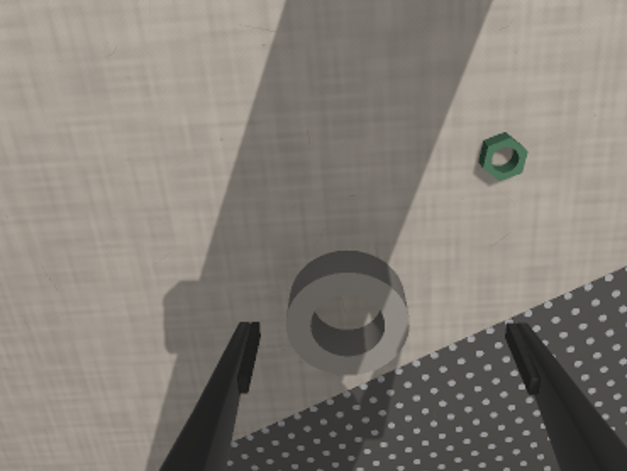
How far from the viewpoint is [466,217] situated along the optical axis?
23.2 cm

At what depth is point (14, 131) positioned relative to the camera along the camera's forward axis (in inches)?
8.84

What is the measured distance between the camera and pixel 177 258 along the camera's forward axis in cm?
24.8

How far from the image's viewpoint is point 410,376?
0.27 m

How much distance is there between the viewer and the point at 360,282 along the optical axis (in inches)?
8.94

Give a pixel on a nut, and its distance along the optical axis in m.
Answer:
(509, 166), 0.216 m

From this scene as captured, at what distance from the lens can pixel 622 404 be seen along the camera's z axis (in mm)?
274

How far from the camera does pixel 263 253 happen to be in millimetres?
245
